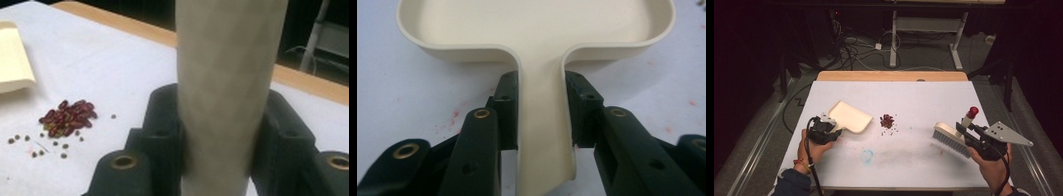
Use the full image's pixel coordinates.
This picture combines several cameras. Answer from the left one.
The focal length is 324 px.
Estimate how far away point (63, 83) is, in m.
0.434
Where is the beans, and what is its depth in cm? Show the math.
Position in the image: (67, 118)
Edges: (44, 127), (94, 107)
Span in pixels = √((94 − 44)² + (127 − 107)²) = 54 px
Actual span ≈ 6.0 cm
Depth = focal length × actual span ÷ span in pixels = 324 × 6.0 ÷ 54 = 36.0 cm
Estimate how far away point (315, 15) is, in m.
1.636
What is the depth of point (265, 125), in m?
0.084
